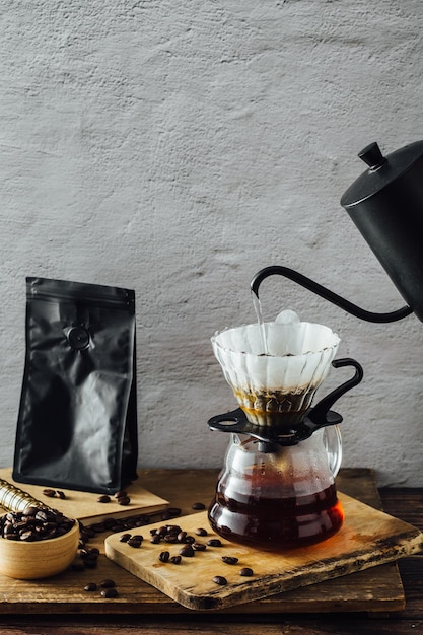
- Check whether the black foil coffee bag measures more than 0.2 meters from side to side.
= no
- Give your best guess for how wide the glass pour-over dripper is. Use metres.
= 0.12
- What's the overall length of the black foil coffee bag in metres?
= 0.21
